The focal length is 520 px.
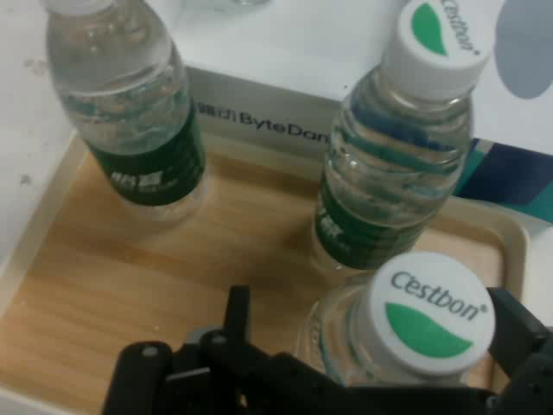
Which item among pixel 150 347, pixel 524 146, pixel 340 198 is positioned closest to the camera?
pixel 150 347

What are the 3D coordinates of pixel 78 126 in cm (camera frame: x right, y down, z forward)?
(-9.4, -3.8, 24.9)

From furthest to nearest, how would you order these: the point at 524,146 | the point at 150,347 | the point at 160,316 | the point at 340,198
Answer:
the point at 160,316, the point at 524,146, the point at 340,198, the point at 150,347

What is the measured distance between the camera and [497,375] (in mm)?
301

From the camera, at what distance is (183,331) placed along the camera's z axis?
31.5cm

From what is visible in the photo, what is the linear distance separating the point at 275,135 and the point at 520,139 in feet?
0.47

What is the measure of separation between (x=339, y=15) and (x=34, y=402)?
1.121 feet

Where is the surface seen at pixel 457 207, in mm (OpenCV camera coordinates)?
(116, 0, 339)

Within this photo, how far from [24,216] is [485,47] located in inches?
11.88

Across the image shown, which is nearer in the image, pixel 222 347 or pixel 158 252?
pixel 222 347

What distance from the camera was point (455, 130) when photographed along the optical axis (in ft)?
0.65

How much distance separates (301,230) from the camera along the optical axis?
13.41 inches

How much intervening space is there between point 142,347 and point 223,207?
0.741ft

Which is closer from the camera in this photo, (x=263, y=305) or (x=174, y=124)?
(x=174, y=124)

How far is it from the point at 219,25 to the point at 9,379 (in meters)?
0.29

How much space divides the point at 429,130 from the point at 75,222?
0.24m

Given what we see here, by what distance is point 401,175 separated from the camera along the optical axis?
8.31 inches

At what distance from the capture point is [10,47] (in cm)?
40.5

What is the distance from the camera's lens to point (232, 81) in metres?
0.30

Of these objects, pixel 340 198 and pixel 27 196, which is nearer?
pixel 340 198

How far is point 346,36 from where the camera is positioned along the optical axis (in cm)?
40.5

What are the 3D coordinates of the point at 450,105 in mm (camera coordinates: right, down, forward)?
(60, -35, 182)

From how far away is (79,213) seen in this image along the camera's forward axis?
34.7 centimetres
